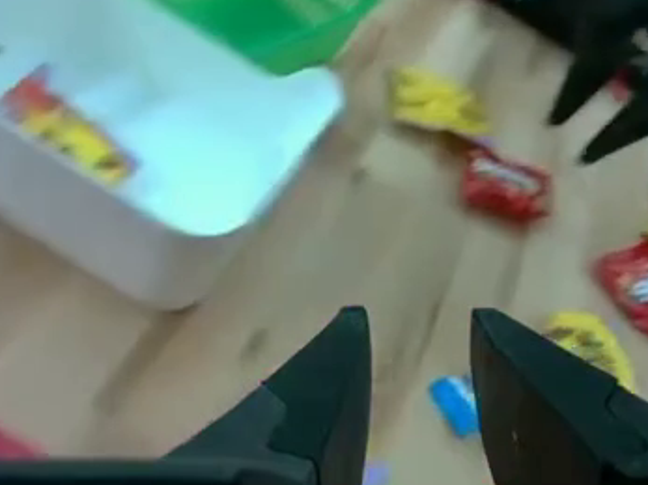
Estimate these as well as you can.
- am i right that pixel (503, 55) is further from camera than pixel (495, 435)
True or false?
- true
- I'm trying to figure out if pixel (482, 459) or pixel (546, 58) is closer to the camera. Which? Answer in a sentence.
- When pixel (482, 459) and pixel (546, 58) are compared by distance to the camera, the closer is pixel (482, 459).
- Pixel (635, 364) vs pixel (583, 441): is the first one nearer the camera? True or false?
- false
- How far is pixel (107, 362) from me, looking through this camera? Answer in a sentence.
- The camera is separated from pixel (107, 362) by 28.0 cm.
- how far is it pixel (482, 459) to pixel (495, 435)
Answer in a sentence.
- Pixel (495, 435) lies at a distance from pixel (482, 459) of about 24.7 cm.
- Now find how far pixel (546, 58) is from pixel (583, 441). Answer in a sentence.
- In the real scene, pixel (583, 441) and pixel (546, 58) are separated by 60.4 cm, point to point.
